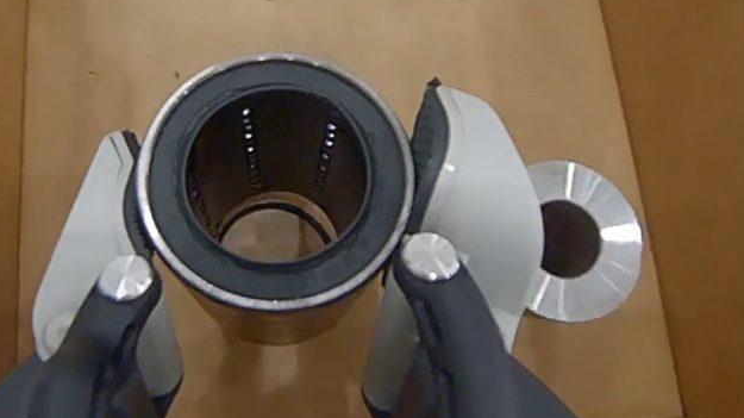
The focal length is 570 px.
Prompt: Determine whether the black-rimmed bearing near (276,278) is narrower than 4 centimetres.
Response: No.

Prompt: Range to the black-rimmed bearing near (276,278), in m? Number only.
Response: 0.100

